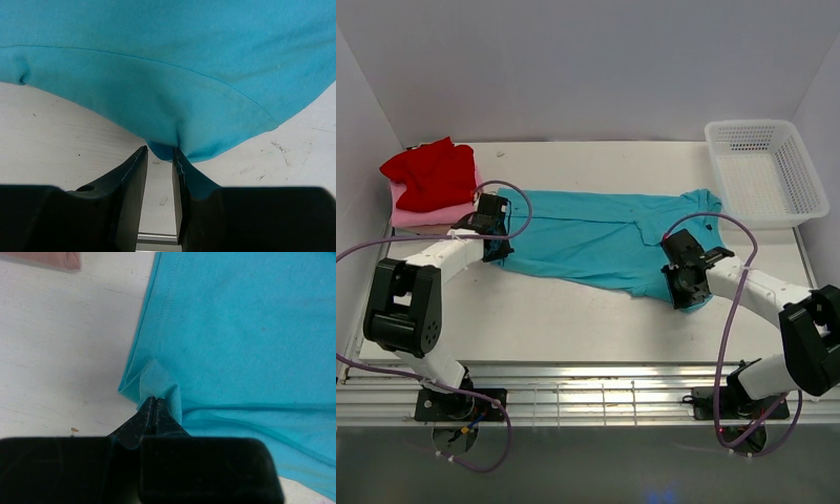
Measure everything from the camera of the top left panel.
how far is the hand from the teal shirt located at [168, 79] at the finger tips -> 0.053 m
